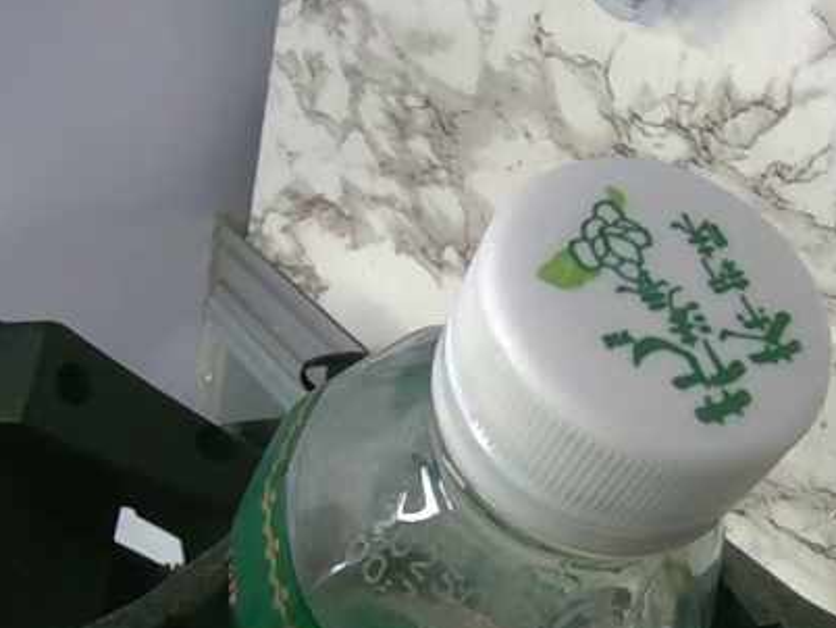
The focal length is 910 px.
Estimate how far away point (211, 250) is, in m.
0.716
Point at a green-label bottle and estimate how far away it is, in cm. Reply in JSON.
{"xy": [502, 479], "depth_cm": 8.7}
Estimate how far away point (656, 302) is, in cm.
8.1
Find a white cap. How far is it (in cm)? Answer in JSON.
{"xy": [631, 369], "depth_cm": 7.8}
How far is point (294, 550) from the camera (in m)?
0.101
